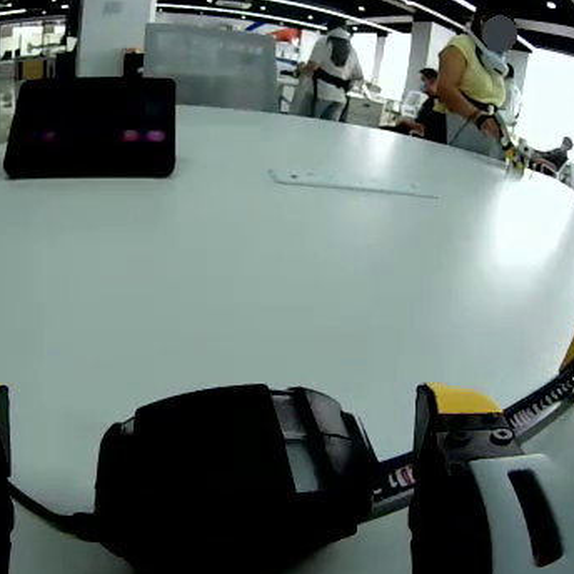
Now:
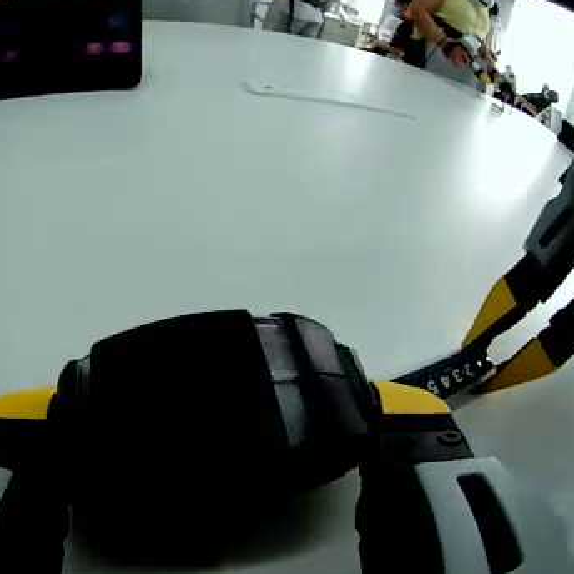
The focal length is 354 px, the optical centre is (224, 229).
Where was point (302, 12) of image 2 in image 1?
[326, 93]
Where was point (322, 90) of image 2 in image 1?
[348, 177]
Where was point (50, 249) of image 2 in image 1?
[87, 328]
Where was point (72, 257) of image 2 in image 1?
[107, 337]
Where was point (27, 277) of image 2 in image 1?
[63, 352]
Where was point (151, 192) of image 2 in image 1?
[183, 280]
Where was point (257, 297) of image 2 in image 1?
[281, 373]
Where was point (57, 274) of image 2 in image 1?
[92, 351]
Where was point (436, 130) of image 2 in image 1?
[458, 207]
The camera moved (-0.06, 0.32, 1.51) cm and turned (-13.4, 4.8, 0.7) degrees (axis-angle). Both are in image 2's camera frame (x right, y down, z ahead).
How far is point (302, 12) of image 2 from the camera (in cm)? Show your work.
Same point in image 1: (326, 93)
Lens distortion: too large to triangulate
Depth: about 227.4 cm
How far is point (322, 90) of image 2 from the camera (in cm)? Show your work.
Same point in image 1: (348, 177)
Lens distortion: too large to triangulate
Depth: about 52.8 cm
